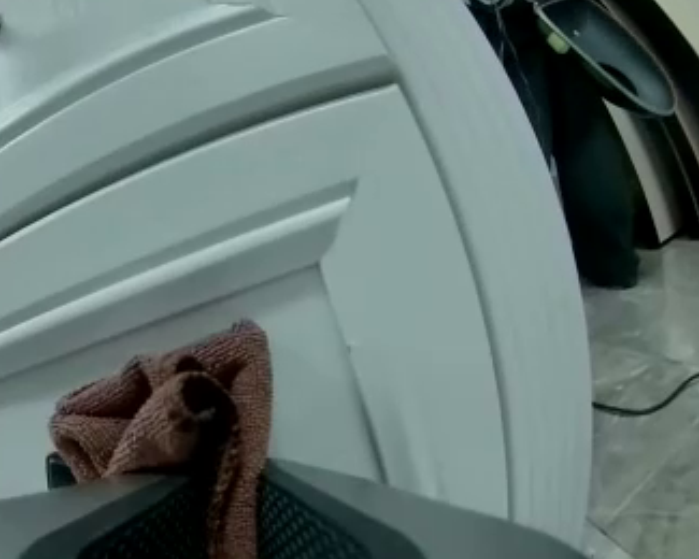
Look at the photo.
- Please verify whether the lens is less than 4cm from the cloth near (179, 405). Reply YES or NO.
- NO
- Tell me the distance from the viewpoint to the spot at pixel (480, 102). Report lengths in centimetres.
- about 12.0cm
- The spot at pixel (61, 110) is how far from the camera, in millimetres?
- about 79mm
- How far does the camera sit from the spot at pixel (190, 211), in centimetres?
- about 9.2cm
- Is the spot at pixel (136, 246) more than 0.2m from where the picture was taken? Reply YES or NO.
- NO
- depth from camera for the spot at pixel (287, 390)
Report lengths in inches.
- about 4.2in
